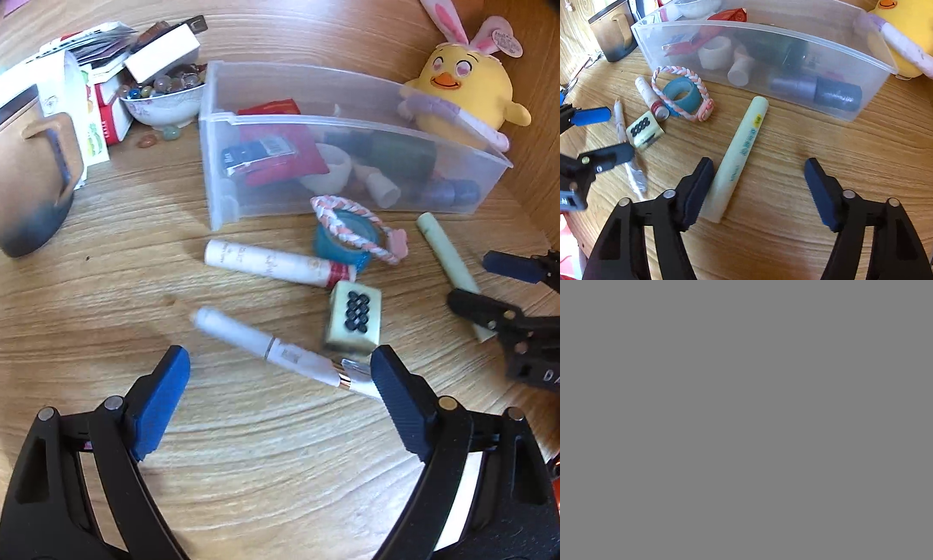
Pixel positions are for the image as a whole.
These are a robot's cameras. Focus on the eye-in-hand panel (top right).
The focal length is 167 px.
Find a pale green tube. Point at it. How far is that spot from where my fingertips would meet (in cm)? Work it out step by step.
Where the fingertips would meet: at (759, 165), depth: about 12.9 cm
Pale green tube: at (739, 156), depth: about 11.5 cm
Ahead = object depth - fingertip depth = 11.5 - 12.9 = -1.4 cm
Right of the fingertips: about -1.4 cm
Down from the fingertips: about -1.0 cm
Total distance = sqrt(ahead^2 + right^2 + down^2) = sqrt((-1.4)^2 + (-1.4)^2 + (-1.0)^2) = 2.2 cm
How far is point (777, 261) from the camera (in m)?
0.08
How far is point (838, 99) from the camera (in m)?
0.13
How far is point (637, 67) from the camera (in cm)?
20.7
